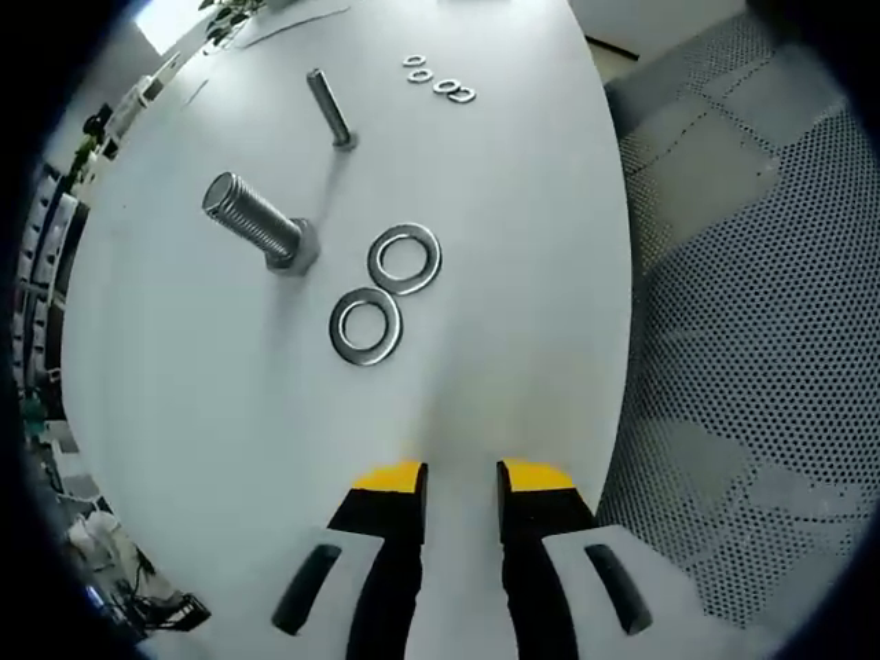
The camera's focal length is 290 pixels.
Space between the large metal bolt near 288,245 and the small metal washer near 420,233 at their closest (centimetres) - 2.8 centimetres
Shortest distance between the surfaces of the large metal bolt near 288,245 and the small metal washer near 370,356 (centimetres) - 2.6 centimetres
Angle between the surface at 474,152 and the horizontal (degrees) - 0 deg
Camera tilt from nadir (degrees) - 9 deg
